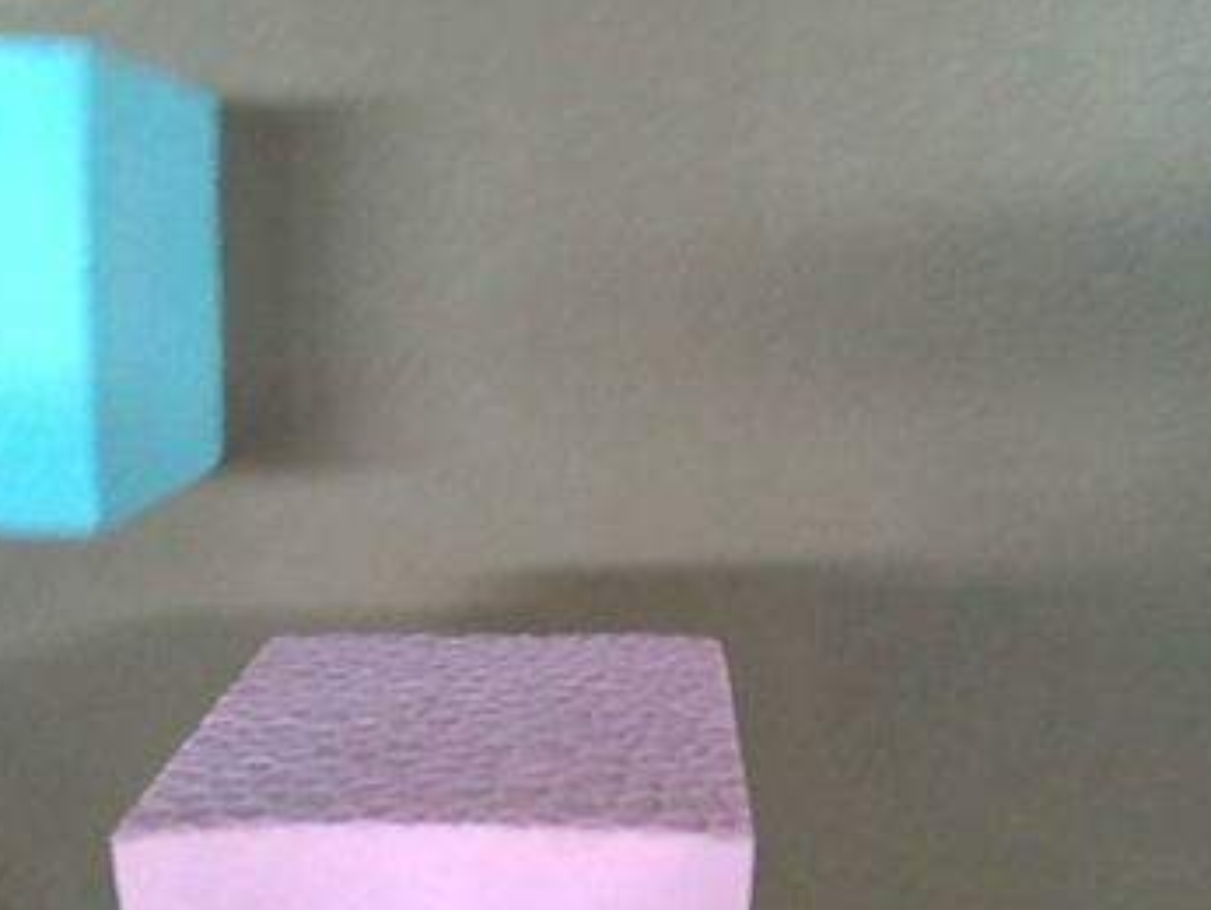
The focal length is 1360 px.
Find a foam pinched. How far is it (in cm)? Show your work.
Pixel: (509, 733)
Edges: (194, 735), (736, 735)
Span in pixels = 736 − 194 = 542 px
Actual span ≈ 5.9 cm
Depth = focal length × actual span / span in pixels = 1360 × 5.9 / 542 = 14.8 cm
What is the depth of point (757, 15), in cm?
21.7
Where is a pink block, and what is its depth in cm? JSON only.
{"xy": [439, 873], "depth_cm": 12.3}
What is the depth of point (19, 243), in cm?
17.1
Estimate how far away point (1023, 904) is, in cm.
24.3
